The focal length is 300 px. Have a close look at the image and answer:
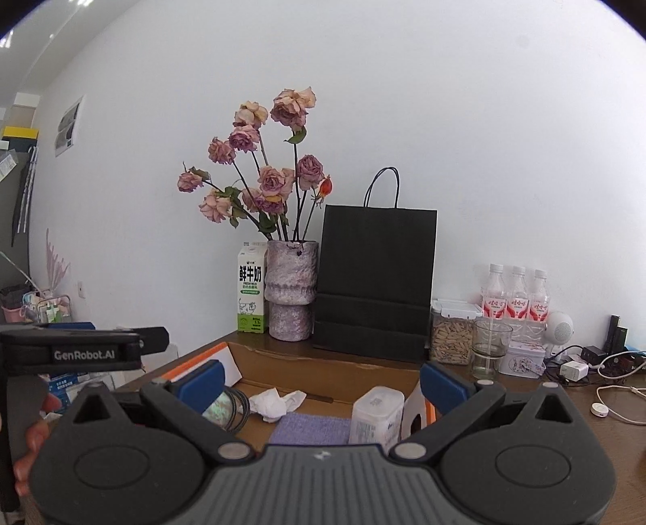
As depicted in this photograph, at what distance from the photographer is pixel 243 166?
801 mm

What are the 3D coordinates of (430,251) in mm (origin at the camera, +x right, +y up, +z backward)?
(214, 81, -573)

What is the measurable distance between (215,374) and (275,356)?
1.167 ft

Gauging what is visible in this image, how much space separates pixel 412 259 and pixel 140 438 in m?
0.59

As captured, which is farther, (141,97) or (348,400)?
(141,97)

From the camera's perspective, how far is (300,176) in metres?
0.58

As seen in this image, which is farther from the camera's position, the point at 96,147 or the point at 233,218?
the point at 96,147

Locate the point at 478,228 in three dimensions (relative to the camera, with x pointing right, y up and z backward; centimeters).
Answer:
(36.9, 15.0, -63.6)

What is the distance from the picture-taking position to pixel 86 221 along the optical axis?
113.1 centimetres

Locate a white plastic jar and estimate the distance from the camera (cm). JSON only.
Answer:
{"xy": [378, 412], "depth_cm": 28.6}

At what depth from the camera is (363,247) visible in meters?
0.63

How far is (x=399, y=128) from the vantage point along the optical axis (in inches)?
25.87

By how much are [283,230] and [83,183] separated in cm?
129.9

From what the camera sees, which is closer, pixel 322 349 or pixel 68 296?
pixel 322 349

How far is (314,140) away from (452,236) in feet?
1.42

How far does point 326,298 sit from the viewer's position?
0.67 metres

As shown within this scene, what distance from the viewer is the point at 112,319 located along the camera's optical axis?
1.14 m

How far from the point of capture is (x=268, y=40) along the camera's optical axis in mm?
719
